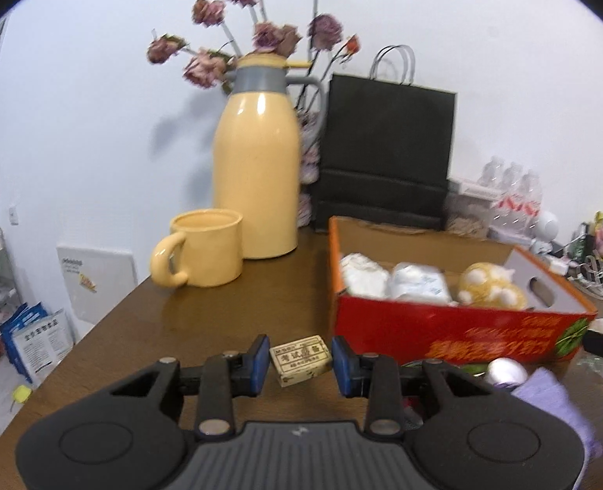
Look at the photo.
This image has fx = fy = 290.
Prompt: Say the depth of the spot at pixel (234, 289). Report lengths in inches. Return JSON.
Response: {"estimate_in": 13.9}

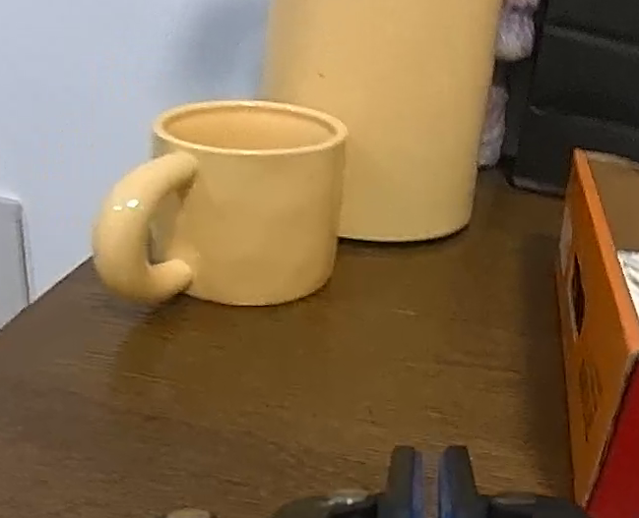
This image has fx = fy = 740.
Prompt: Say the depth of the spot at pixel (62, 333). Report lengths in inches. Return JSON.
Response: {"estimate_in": 12.5}

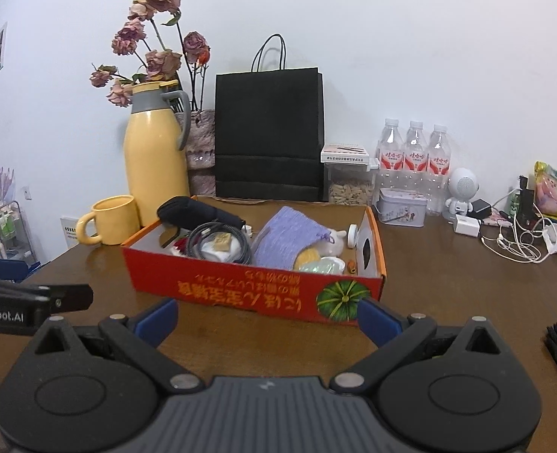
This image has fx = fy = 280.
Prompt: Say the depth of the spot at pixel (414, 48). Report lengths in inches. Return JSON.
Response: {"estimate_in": 20.9}

